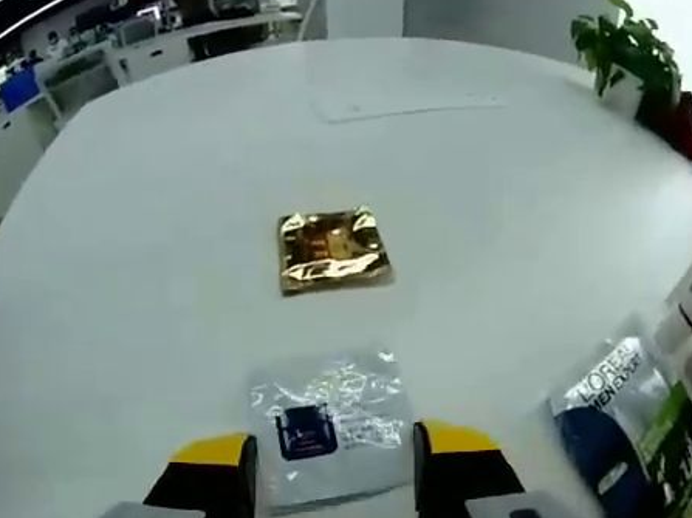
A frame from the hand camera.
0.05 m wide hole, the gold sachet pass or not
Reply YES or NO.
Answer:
NO
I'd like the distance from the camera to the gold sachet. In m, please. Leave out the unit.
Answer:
0.202
